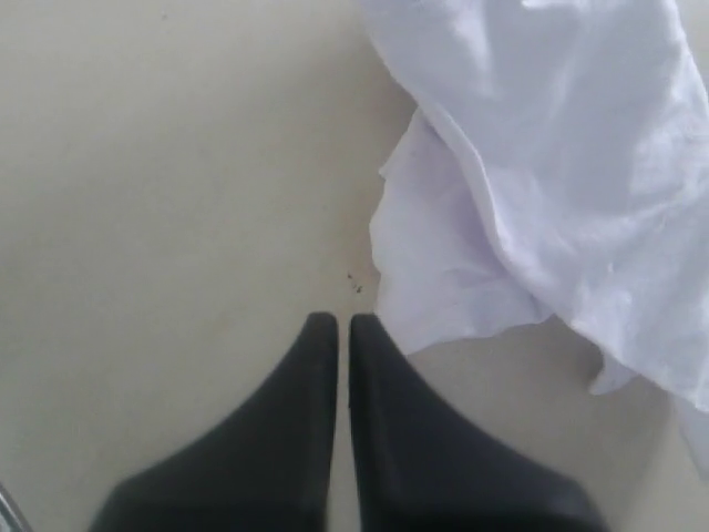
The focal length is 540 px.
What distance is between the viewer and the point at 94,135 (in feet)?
0.875

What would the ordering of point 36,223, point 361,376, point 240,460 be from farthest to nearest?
point 36,223, point 361,376, point 240,460

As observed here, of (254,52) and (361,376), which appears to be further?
(254,52)

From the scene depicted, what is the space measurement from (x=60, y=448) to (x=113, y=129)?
5.92 inches

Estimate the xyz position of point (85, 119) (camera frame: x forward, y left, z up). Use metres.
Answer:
(0.267, 0.129, 0.059)

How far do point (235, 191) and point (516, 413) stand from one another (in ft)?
0.632

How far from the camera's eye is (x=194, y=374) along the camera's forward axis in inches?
10.44

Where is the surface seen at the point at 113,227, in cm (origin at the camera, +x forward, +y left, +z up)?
(26.3, 11.4, 0.6)

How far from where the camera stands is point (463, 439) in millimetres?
71

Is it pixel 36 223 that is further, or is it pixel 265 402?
pixel 36 223

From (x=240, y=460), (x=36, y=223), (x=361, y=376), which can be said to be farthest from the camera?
(x=36, y=223)

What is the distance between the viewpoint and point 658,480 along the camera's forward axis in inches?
12.49

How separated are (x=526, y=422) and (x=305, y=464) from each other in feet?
0.883

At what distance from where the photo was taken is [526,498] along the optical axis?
5.4cm

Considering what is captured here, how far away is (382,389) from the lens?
0.086 meters

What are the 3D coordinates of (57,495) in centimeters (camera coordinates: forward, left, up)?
(24.5, 13.2, -11.3)

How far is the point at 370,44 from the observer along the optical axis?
308 mm

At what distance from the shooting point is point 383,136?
0.986ft

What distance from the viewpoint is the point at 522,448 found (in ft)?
0.976

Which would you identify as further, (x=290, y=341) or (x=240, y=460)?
(x=290, y=341)

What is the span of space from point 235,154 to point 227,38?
64 millimetres

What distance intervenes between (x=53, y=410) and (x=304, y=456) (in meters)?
0.231

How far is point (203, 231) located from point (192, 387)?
76 millimetres
